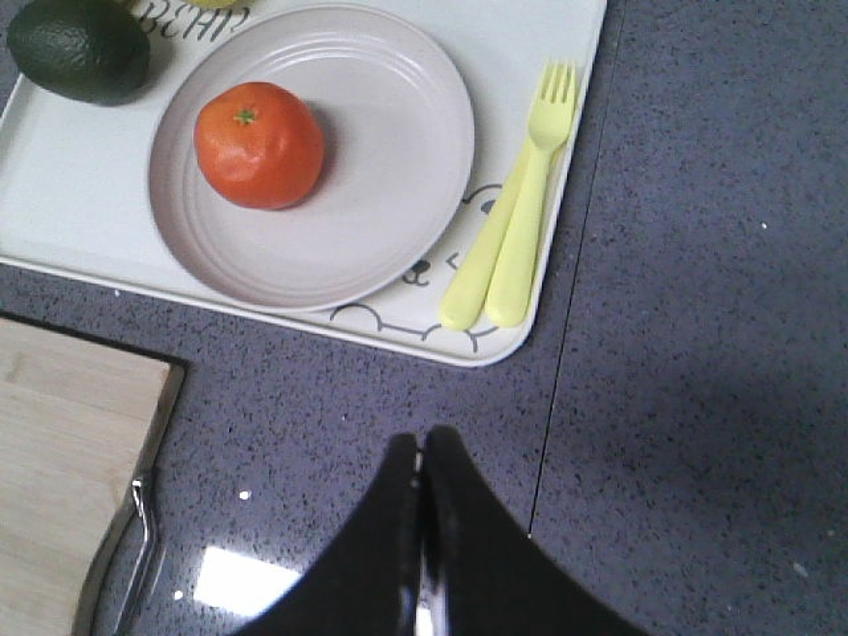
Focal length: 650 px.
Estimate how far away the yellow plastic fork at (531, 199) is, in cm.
39.0
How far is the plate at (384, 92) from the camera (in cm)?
39.3
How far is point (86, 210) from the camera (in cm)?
42.7
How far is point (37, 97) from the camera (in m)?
0.461
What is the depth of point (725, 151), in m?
0.367
